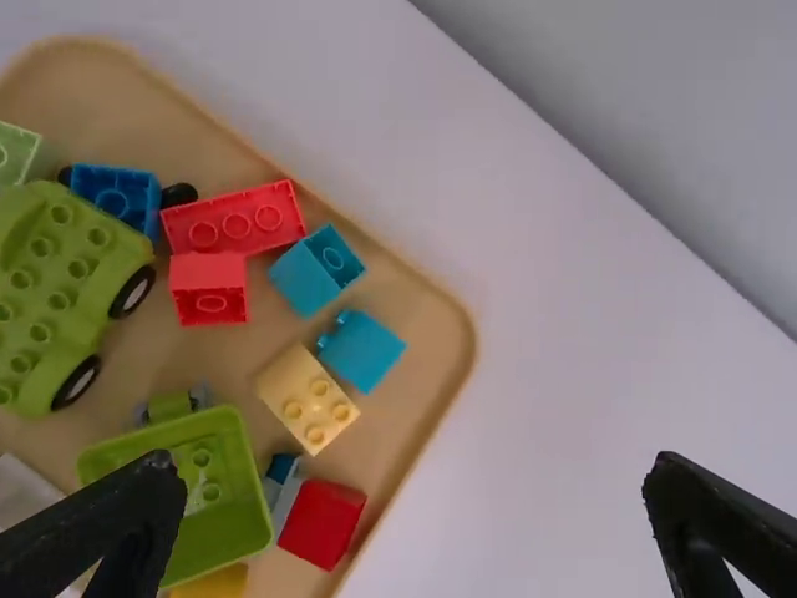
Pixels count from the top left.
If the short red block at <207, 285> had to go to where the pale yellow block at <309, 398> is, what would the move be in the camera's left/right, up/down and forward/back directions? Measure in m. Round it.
Right: 0.04 meters, then down: 0.05 meters, then forward: 0.03 meters.
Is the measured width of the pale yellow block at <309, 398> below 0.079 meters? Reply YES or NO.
YES.
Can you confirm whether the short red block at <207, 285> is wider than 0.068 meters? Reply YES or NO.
NO.
